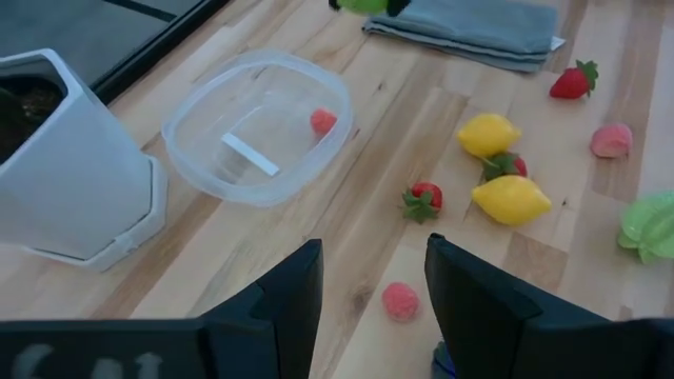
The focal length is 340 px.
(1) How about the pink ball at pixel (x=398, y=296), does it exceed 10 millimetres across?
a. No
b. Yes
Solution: b. Yes
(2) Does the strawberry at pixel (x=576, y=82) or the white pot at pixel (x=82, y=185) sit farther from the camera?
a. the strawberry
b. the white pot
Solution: a. the strawberry
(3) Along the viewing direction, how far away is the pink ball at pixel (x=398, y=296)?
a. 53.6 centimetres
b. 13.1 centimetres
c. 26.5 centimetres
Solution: c. 26.5 centimetres
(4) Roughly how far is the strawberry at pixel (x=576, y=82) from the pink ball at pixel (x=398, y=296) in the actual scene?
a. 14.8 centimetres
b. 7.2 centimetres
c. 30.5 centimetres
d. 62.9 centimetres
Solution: c. 30.5 centimetres
